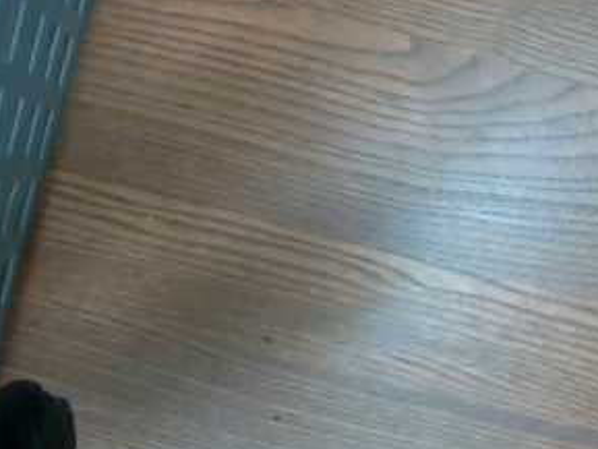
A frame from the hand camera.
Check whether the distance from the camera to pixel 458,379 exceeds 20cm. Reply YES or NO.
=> YES.
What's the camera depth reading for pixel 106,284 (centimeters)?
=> 39.1cm.
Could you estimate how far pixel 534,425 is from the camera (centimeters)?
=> Approximately 37.9cm.
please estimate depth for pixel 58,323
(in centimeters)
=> Close to 39.3cm.
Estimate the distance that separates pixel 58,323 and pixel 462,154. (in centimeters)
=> Roughly 24.5cm.
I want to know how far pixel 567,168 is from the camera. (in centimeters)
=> It's about 37.3cm away.
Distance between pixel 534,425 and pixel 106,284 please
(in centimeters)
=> I get 25.5cm.
